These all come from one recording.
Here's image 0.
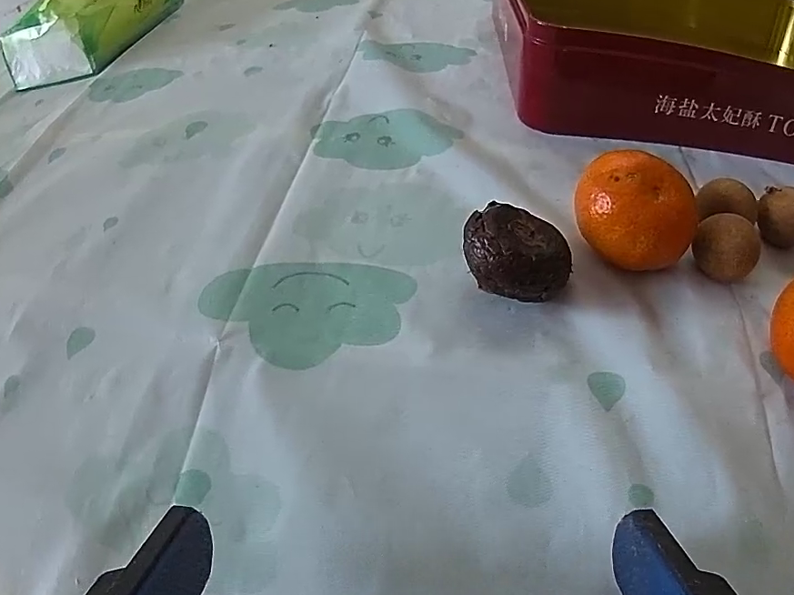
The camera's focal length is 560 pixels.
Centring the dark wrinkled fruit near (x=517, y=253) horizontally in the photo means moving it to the left.
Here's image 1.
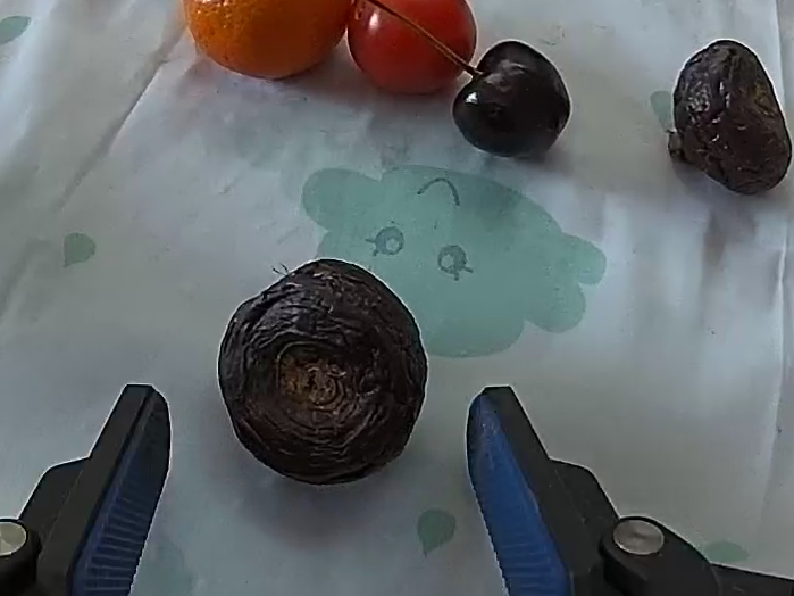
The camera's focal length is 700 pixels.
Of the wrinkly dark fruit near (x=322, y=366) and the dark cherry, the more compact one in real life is the dark cherry.
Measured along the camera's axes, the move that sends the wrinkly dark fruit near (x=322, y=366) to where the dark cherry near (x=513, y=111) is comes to 0.042 m to the right, 0.049 m up and 0.032 m forward.
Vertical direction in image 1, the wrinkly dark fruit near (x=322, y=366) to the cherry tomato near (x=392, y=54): up.
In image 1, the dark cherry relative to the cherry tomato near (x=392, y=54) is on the right.
